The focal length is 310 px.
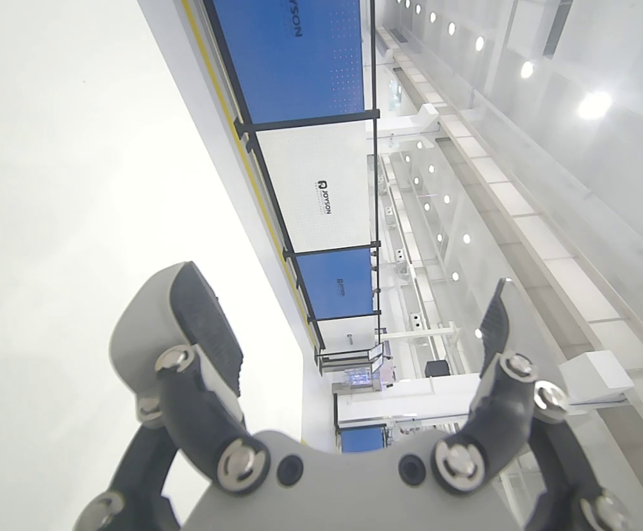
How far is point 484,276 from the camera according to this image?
17.716ft

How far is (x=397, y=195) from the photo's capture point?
7.55m

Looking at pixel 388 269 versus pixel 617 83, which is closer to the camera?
pixel 617 83

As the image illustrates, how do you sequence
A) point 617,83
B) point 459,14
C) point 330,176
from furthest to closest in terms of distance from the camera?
point 459,14
point 617,83
point 330,176

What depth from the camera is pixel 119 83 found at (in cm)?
30.4

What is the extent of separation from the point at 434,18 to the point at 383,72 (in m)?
1.45

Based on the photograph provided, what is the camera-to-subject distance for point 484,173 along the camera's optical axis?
490.7 centimetres

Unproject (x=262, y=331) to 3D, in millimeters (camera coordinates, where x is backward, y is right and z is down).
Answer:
(-640, -125, 142)

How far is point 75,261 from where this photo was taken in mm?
240

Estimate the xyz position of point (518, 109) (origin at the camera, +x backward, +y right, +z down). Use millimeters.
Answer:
(-4251, 3134, -2489)

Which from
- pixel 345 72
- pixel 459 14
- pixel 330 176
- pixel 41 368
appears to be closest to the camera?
pixel 41 368

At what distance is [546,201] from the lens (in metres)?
4.12

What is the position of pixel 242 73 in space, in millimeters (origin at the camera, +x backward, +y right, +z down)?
(-2076, -547, -1349)

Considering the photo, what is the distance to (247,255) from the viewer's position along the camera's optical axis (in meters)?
0.60

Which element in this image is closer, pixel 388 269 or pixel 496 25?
pixel 496 25

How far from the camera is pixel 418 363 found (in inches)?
223.08

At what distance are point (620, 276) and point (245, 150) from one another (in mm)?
4580

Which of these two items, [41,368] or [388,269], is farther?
[388,269]

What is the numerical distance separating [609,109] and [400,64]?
443.5cm

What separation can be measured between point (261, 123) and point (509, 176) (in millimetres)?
4423

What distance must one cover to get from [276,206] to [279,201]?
0.201 feet

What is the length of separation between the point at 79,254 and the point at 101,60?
7.31 inches

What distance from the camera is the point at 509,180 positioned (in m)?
4.69
